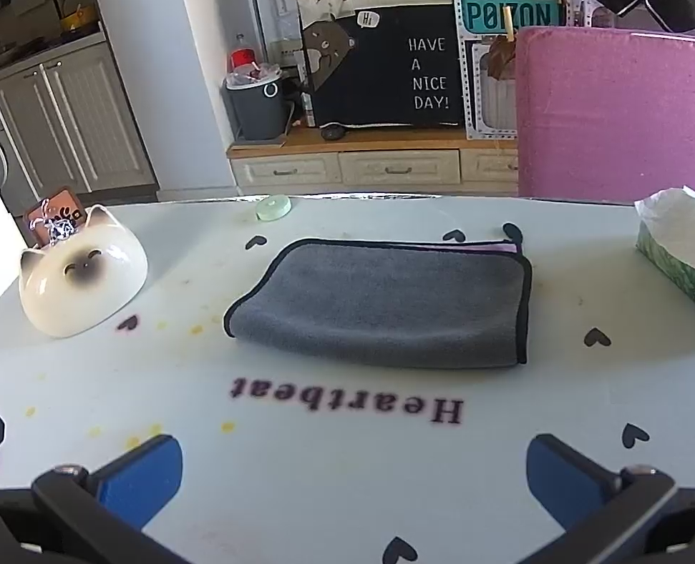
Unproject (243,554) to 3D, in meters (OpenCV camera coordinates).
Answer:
(-0.080, 0.205, 0.360)

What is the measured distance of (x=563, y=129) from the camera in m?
1.533

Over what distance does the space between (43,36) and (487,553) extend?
316.4cm

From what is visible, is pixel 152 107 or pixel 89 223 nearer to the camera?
pixel 89 223

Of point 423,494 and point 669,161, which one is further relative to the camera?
point 669,161

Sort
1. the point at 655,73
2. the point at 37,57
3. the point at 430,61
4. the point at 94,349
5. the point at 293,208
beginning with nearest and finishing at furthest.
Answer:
the point at 94,349 < the point at 293,208 < the point at 655,73 < the point at 430,61 < the point at 37,57

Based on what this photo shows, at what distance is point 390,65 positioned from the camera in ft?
6.208

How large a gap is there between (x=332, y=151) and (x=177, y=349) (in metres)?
1.667

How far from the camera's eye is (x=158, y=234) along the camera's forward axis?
0.758 meters

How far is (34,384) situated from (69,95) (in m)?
2.189

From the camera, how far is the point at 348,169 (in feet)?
7.002

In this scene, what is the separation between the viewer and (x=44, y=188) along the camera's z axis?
2647 mm

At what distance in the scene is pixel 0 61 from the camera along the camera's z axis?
2324 mm

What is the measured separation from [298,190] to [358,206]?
1.591 metres

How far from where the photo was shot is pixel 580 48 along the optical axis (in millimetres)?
1397

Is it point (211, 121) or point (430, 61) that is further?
point (211, 121)

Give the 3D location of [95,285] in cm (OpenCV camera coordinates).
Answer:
(-30.3, 0.2, 59.1)

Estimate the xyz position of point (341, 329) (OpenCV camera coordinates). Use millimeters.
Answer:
(-6, 46, 518)

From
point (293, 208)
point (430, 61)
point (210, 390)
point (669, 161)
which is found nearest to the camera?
point (210, 390)

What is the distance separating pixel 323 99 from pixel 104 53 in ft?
3.357

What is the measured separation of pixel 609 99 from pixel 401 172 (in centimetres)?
88.7

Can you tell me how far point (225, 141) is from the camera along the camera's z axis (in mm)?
2223

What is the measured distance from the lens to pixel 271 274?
0.612 m
